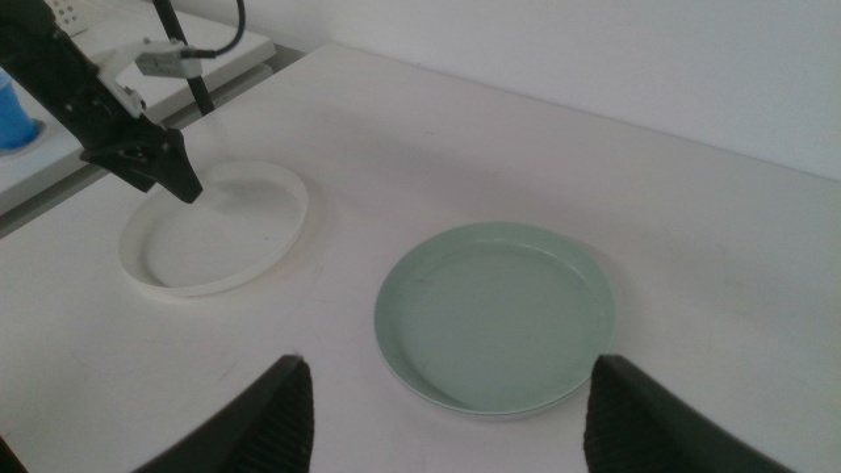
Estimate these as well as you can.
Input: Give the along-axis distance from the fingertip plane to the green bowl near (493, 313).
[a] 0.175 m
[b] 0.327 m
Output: b
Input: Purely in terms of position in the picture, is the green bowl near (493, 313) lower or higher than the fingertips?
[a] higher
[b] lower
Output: a
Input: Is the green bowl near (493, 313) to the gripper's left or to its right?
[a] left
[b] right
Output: b
